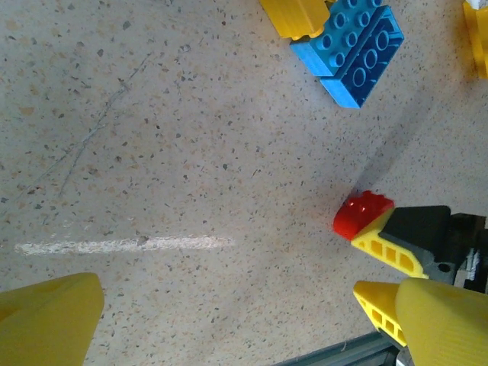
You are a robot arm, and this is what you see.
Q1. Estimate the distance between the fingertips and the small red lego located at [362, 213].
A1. Approximately 8 in.

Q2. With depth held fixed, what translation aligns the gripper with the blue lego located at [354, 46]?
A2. You'd go 3 in right and 3 in up.

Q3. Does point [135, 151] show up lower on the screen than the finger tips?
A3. No.

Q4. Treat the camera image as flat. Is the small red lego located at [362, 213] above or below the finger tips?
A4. The small red lego located at [362, 213] appears above the finger tips in the camera image.

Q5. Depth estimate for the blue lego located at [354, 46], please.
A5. About 8 in.

